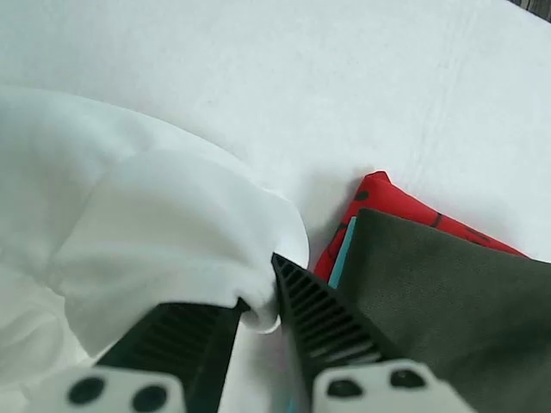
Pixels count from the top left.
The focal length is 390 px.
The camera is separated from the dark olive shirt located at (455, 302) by 18.9 centimetres.
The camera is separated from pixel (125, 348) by 8.6 centimetres.
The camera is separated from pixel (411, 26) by 26.8 centimetres.
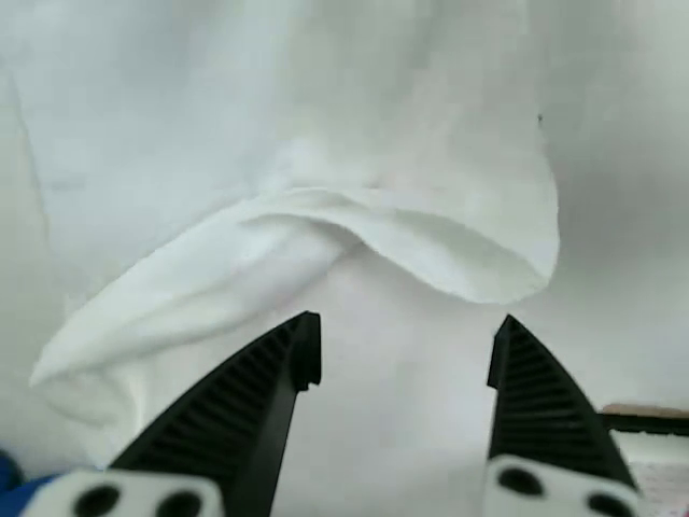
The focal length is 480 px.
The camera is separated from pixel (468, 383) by 22.4 centimetres.
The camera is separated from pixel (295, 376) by 11.8 centimetres.
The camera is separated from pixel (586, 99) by 16.7 centimetres.
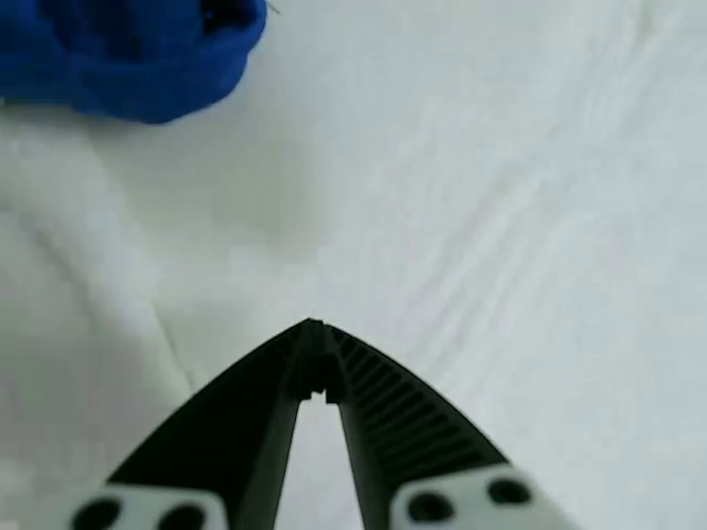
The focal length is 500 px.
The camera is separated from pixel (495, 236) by 14.9 centimetres.
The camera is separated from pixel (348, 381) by 10.6 centimetres.
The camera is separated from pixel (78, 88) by 12.5 centimetres.
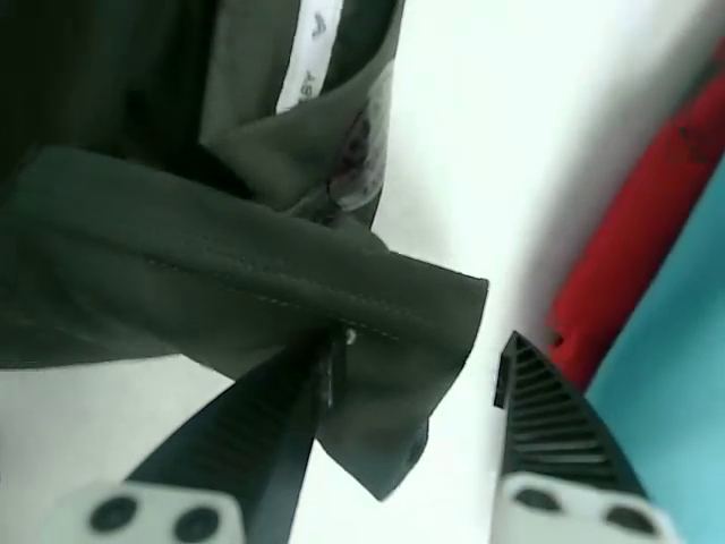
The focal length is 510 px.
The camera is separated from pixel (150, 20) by 12.3 centimetres.
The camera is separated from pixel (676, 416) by 11.0 centimetres.
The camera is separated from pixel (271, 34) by 12.2 centimetres.
